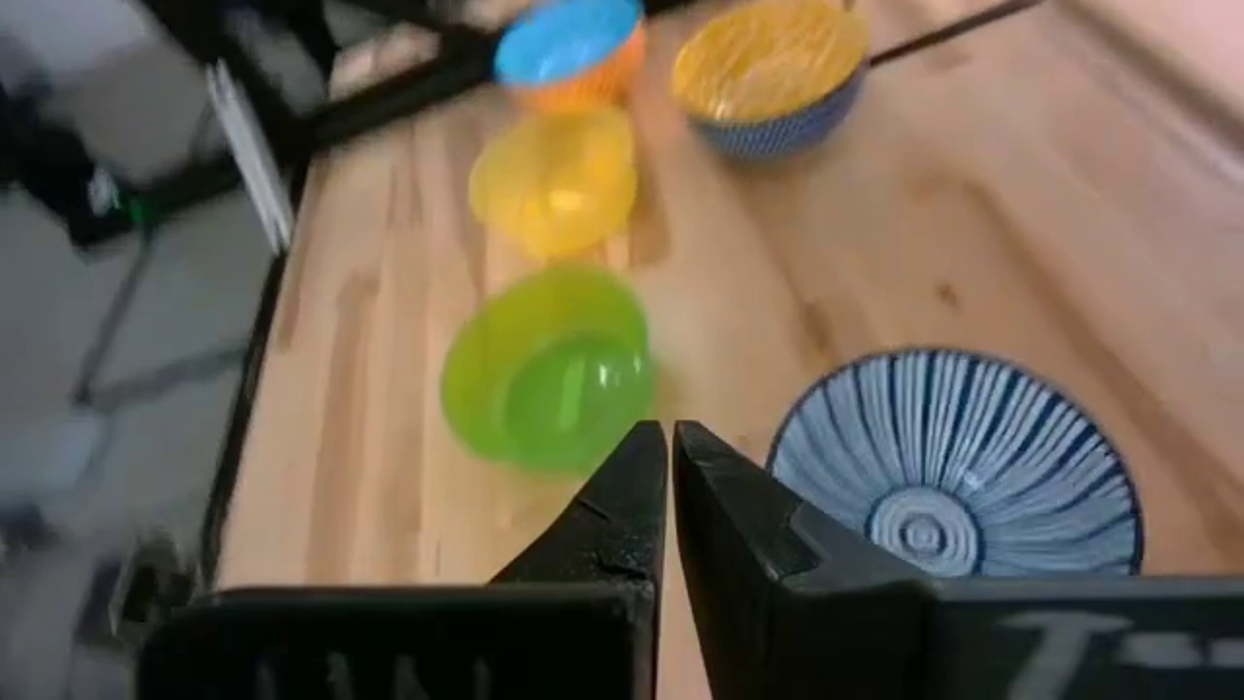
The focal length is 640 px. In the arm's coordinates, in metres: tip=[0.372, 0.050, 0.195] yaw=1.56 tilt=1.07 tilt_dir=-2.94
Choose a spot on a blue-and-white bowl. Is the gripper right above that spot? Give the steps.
Blue-and-white bowl: at (953, 467)
Spot straight below the gripper: (815, 678)
Error right in the image ≈ 0.071 m
Error up in the image ≈ 0.072 m
Image right, in the arm's axes = (cos(yaw), sin(yaw)) = (cos(1.56), sin(1.56)) = (0.011, 1.000)
Image up, in the arm's axes = (-sin(yaw), cos(yaw)) = (-1.000, 0.011)
Move = error right * image right + error up * image up = 0.071 * (0.011, 1.000) + 0.072 * (-1.000, 0.011) = (-0.071, 0.072) m
Target = tip + move = (0.372, 0.050) + (-0.071, 0.072) = (0.301, 0.122) m
Length of the move = sqrt((-0.071)^2 + 0.072^2) = 0.101 m
Lined up (within 0.02 m)? 0.101 >= 0.02, so no
